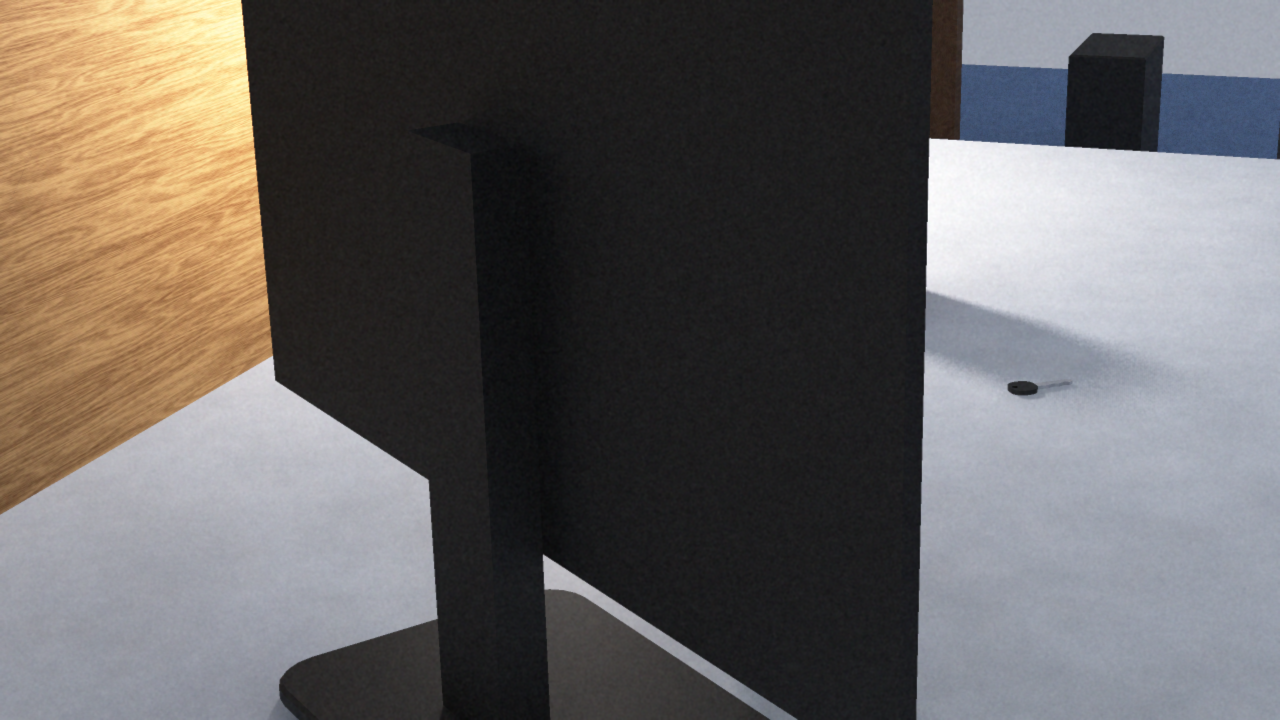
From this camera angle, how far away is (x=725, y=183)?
0.69m

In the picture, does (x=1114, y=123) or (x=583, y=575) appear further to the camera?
(x=1114, y=123)

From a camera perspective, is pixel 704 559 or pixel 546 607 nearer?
pixel 704 559

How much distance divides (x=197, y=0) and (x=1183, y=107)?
149.60 inches

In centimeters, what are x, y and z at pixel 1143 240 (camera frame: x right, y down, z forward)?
(42.1, -10.0, 166.2)

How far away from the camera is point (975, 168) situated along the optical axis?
1.92m

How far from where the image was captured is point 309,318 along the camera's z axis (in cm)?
102.6

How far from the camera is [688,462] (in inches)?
29.38

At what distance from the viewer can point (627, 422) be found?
778 mm

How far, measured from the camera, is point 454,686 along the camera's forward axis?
2.959 feet

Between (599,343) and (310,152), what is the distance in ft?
0.87

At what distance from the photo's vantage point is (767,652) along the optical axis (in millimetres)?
727

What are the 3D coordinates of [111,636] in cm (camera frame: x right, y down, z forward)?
(-27.0, 14.1, 101.4)

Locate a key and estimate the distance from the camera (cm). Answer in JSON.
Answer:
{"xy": [1034, 387], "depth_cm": 132.0}

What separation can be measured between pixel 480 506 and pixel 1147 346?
0.71m

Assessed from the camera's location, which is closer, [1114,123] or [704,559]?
[704,559]

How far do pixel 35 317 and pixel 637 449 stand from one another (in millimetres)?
992

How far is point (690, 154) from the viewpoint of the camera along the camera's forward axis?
27.71 inches
